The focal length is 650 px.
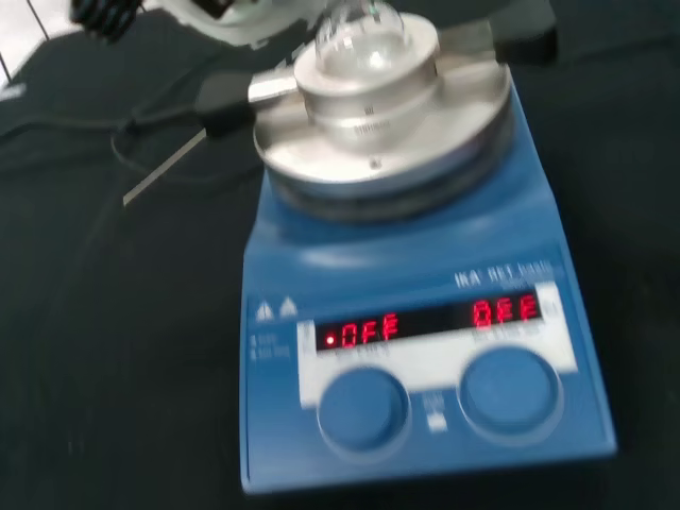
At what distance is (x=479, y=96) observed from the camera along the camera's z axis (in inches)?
12.85

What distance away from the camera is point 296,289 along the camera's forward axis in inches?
13.02

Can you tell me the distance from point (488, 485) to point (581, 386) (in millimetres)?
60

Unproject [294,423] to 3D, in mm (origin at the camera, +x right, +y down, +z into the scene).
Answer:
(-22, 76, 295)

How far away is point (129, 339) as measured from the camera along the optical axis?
408mm

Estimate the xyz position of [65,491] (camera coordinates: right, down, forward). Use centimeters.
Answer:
(-14.4, 12.2, 34.0)

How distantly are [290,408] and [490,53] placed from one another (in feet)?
0.66

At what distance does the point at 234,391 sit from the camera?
35.7 cm

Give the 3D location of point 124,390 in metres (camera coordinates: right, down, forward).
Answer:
(-0.126, 0.078, 0.378)

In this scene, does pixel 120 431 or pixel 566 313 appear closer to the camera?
pixel 566 313

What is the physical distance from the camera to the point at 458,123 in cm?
31.9

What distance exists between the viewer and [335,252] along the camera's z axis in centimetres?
33.8

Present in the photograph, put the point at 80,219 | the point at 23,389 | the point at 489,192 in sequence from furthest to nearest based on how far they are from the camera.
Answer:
the point at 80,219
the point at 23,389
the point at 489,192

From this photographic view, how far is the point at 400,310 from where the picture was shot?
0.31 metres

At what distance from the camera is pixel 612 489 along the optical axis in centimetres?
26.9

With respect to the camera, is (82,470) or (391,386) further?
(82,470)

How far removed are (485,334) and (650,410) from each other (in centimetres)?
7.9

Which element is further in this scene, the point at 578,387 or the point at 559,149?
the point at 559,149

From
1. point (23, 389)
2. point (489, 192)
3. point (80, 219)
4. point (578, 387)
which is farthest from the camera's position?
point (80, 219)

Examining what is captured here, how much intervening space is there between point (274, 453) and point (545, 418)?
11.8cm

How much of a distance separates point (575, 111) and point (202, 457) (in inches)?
13.07

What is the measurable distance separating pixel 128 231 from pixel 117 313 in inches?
3.46

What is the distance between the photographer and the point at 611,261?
0.35 metres
